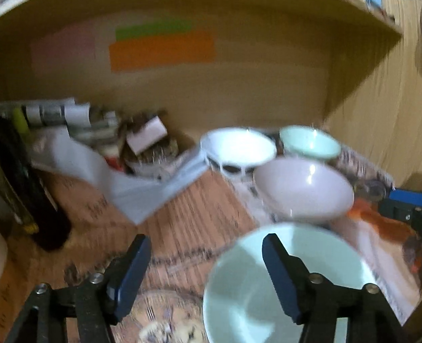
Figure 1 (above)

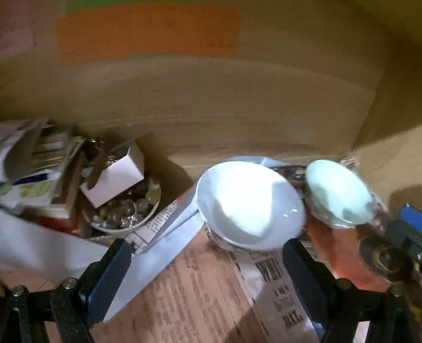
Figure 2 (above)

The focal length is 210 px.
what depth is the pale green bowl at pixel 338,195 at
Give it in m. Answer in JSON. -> {"result_m": 0.32}
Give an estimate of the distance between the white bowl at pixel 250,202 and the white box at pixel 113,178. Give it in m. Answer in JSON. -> {"result_m": 0.18}
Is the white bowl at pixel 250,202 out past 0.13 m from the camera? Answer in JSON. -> {"result": true}
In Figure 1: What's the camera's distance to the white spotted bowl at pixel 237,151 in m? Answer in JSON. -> {"result_m": 0.44}
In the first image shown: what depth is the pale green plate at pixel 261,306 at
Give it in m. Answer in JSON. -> {"result_m": 0.17}
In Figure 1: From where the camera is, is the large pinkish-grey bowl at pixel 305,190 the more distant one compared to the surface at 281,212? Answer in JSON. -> {"result": true}
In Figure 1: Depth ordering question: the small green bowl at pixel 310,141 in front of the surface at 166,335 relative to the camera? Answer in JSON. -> {"result": false}
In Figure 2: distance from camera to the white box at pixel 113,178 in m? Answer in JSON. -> {"result_m": 0.20}
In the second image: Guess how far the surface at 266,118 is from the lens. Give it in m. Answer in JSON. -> {"result_m": 0.29}
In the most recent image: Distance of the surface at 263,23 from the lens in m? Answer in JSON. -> {"result_m": 0.20}
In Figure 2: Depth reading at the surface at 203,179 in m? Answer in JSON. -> {"result_m": 0.25}
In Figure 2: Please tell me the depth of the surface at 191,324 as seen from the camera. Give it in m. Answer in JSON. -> {"result_m": 0.16}
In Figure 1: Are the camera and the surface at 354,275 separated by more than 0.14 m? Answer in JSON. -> {"result": true}
